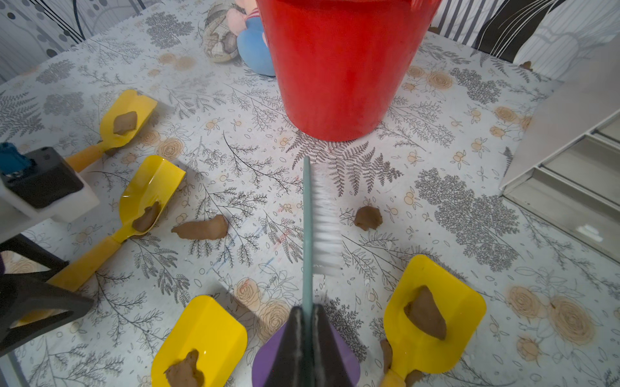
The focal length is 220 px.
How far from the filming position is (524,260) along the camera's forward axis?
238 millimetres

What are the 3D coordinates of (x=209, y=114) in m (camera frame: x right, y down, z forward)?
(-0.153, -0.115, 0.339)

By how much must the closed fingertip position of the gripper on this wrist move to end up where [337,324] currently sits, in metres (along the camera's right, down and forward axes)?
(0.030, 0.071, 0.121)

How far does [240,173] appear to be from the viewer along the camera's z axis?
29.4 cm

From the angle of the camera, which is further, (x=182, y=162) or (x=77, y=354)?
(x=182, y=162)

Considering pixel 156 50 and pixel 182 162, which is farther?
pixel 156 50

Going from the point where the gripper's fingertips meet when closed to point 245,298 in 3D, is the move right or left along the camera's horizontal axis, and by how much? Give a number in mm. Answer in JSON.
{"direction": "left", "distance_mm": 65}

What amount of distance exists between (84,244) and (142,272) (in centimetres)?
8.7

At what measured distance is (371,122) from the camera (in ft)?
0.950

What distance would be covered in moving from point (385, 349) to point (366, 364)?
23mm

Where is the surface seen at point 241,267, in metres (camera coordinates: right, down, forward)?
(-0.073, 0.077, 0.242)

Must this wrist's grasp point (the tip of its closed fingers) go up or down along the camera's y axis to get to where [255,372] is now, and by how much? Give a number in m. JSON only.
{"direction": "down", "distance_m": 0.098}

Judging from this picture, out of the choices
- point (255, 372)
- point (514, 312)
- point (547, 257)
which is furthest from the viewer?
point (547, 257)

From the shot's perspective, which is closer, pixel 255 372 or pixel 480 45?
pixel 255 372

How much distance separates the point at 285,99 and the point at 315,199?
20.1cm

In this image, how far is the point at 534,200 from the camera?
24.7 cm

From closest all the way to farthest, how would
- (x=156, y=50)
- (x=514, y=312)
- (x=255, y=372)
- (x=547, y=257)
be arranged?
(x=255, y=372)
(x=514, y=312)
(x=547, y=257)
(x=156, y=50)

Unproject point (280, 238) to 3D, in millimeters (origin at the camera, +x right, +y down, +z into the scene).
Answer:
(-31, 49, 254)

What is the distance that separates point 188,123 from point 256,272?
0.240 metres

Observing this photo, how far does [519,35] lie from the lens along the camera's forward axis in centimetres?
37.7

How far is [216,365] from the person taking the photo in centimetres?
19.6

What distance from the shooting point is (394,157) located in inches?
11.75

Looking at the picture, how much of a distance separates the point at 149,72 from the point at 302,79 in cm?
33.0

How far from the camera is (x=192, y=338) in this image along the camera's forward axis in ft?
0.675

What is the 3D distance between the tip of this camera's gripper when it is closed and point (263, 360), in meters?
0.141

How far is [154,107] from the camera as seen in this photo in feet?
1.076

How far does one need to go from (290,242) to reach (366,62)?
188mm
